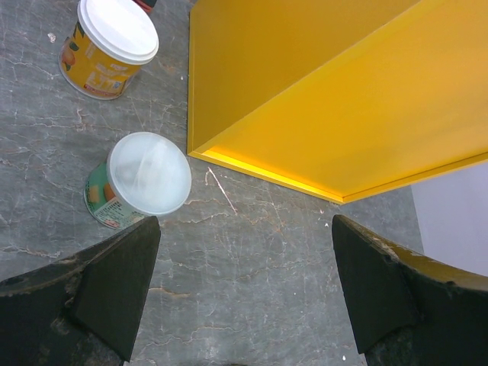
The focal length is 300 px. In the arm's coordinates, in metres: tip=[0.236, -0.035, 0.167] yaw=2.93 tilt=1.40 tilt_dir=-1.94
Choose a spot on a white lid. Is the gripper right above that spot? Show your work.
White lid: pixel (148, 169)
Where the gripper would land: (116, 267)
Gap right in the picture ≈ -0.015 m, ignoring height (the point only appears right of the landing spot because of the viewpoint)
Gap up in the picture ≈ 0.061 m
Picture right, in the arm's axes = (cos(yaw), sin(yaw)) = (cos(2.93), sin(2.93)) = (-0.978, 0.210)
Picture up, in the arm's axes = (-sin(yaw), cos(yaw)) = (-0.210, -0.978)
Move = gap right × picture right + gap up × picture up = -0.015 × (-0.978, 0.210) + 0.061 × (-0.210, -0.978) = (0.002, -0.063) m
Target = tip + move = (0.236, -0.035) + (0.002, -0.063) = (0.238, -0.098) m
Distance to move = √(0.002² + (-0.063)²) = 0.063 m
Lined up (within 0.02 m)? 0.063 ≥ 0.02, so no
